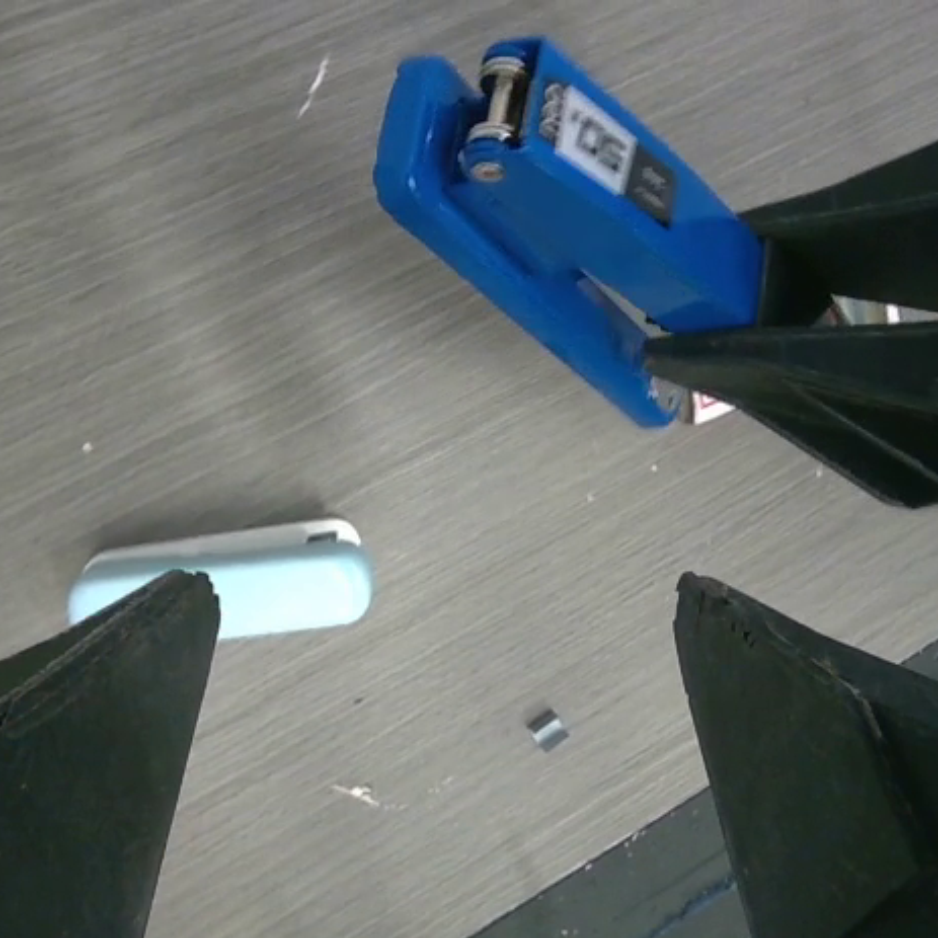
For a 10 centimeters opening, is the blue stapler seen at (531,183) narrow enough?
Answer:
yes
